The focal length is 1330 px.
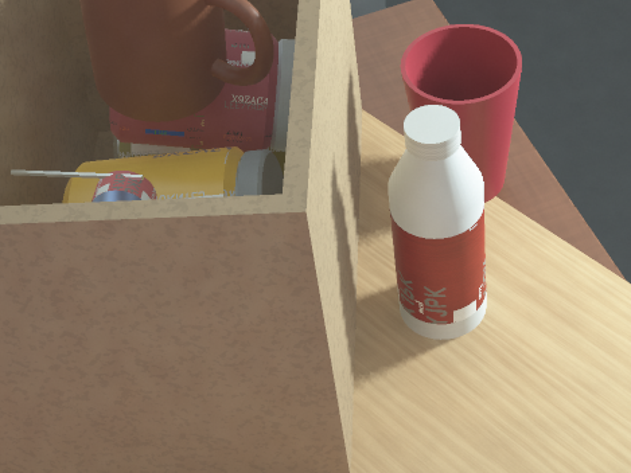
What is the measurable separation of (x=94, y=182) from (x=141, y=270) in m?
0.137

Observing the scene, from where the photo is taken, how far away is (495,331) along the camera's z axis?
2.634 feet

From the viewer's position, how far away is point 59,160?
33.87 inches

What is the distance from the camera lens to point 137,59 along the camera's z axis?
2.299ft

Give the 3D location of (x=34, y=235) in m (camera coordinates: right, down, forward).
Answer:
(-0.127, 0.000, 0.603)

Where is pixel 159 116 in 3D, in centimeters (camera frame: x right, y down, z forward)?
(-8.6, -6.7, 73.7)

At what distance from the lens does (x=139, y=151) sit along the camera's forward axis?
2.803 feet

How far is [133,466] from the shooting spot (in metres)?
0.746

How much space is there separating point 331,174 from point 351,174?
131 mm

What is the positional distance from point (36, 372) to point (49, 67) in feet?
0.791

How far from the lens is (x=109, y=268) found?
61.8 centimetres

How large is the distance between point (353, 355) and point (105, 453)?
0.156m

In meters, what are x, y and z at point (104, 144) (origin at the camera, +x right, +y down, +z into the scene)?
(-0.150, -0.065, 0.946)

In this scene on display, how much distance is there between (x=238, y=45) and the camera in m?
0.785

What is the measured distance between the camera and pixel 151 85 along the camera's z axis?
0.716 m

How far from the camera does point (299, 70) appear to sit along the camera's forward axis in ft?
2.119
